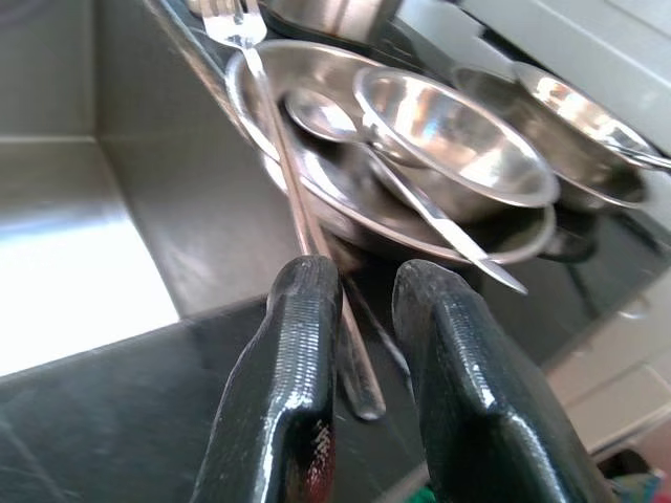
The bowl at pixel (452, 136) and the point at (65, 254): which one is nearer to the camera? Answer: Between the bowl at pixel (452, 136) and the point at (65, 254), the lens is nearest to the bowl at pixel (452, 136).
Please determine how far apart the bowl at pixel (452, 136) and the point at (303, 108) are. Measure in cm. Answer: Going straight from the bowl at pixel (452, 136) to the point at (303, 108) covers 9.6 centimeters.
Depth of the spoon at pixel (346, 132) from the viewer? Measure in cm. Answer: The spoon at pixel (346, 132) lies at roughly 24.6 centimeters from the camera.
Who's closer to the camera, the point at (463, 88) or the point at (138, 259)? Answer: Of the point at (463, 88) and the point at (138, 259), nearest the camera position is the point at (463, 88).
